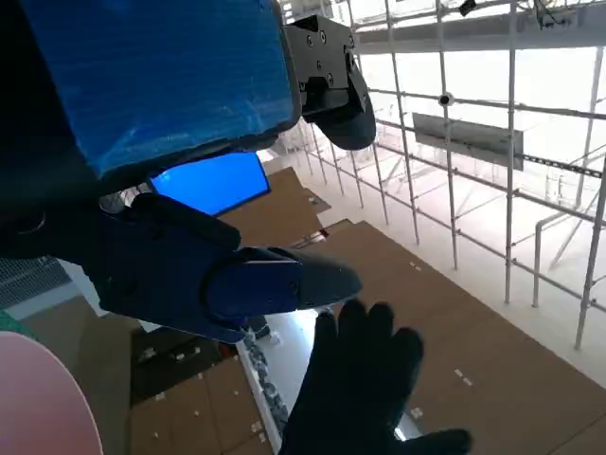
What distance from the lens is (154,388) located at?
103.32 inches
